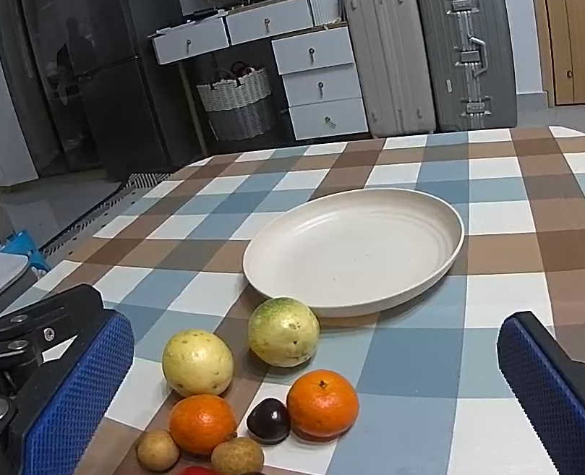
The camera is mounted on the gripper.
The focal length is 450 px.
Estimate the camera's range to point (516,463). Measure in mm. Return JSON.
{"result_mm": 193}
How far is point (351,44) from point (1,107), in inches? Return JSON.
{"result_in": 106.7}
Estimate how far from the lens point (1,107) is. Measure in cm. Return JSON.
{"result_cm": 277.0}
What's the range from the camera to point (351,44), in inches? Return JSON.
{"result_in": 68.5}
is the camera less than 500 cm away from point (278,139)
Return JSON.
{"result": true}
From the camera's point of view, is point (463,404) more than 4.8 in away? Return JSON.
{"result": true}
